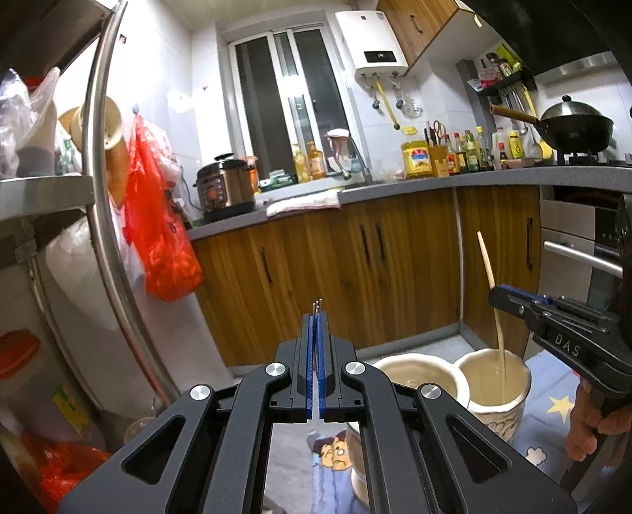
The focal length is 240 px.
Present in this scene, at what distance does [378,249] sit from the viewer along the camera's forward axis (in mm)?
945

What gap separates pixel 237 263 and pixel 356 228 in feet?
1.623

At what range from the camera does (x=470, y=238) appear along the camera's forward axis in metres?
0.843

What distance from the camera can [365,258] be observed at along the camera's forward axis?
95.5 centimetres

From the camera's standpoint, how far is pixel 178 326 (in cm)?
81.0

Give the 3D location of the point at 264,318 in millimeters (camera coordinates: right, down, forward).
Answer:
(-227, 246, 1022)

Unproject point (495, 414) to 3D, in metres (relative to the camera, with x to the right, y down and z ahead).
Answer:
(0.134, 0.114, 0.118)

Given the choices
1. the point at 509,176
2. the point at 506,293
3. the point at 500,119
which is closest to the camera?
the point at 506,293

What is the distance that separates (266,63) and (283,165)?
2.797 ft

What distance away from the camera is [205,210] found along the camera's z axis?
1004mm

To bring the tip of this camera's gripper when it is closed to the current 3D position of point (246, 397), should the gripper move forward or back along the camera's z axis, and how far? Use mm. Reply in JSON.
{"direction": "back", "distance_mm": 67}

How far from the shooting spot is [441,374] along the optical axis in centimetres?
14.5

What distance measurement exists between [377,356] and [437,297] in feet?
1.309

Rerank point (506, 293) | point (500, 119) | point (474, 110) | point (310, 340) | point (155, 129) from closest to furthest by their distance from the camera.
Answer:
point (310, 340), point (506, 293), point (155, 129), point (500, 119), point (474, 110)

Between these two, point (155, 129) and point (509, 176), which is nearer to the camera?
point (509, 176)

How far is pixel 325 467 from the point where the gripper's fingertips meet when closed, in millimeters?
209

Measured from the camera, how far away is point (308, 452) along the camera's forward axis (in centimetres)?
65.8

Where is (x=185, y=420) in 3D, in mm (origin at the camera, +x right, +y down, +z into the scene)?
(-39, 47, 53)

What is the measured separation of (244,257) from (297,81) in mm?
1341

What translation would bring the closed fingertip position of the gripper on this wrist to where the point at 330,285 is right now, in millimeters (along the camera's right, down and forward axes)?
(54, 61, 852)

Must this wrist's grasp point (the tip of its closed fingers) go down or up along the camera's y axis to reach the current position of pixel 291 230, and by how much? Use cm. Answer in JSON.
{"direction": "up", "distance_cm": 15.3}

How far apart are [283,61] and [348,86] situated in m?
0.566

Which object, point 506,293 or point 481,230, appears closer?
point 506,293

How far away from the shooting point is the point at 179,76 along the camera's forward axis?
95.3 centimetres

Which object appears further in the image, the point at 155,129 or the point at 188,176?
the point at 188,176

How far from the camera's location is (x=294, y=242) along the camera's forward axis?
93.9 cm

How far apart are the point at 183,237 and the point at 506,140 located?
5.107ft
